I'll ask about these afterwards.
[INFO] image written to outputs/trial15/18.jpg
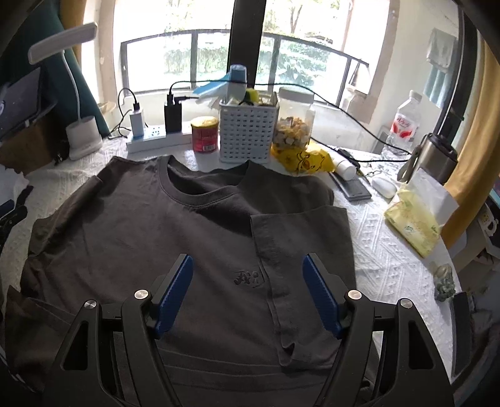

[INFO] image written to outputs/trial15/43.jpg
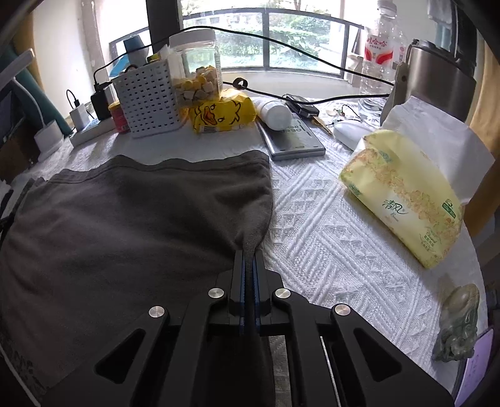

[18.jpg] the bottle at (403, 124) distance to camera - 29.2 cm.
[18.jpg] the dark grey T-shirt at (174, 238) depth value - 22.4 cm.
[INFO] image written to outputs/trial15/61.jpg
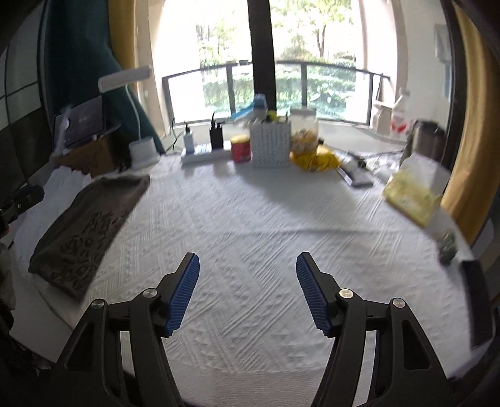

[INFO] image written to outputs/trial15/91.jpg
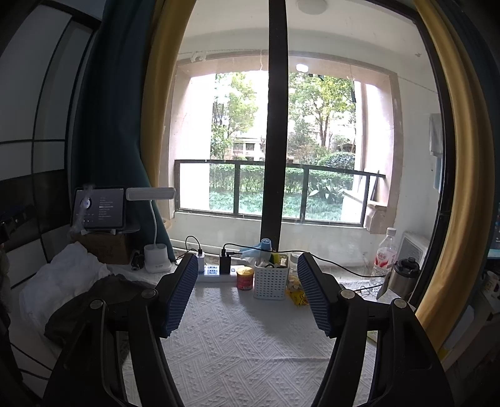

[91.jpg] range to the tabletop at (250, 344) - 35.4 cm.
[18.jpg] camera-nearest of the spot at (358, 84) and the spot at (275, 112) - The spot at (275, 112).
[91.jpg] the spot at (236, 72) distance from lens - 66.8 cm.
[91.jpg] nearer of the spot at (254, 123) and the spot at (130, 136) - The spot at (130, 136).
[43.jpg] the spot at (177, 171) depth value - 17.6 cm.
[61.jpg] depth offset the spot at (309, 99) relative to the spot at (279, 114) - 125.3 cm.
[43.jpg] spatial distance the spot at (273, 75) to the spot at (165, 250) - 174.7 cm.
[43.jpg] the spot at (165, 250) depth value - 12.0 cm.
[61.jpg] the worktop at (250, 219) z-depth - 33.3 cm.
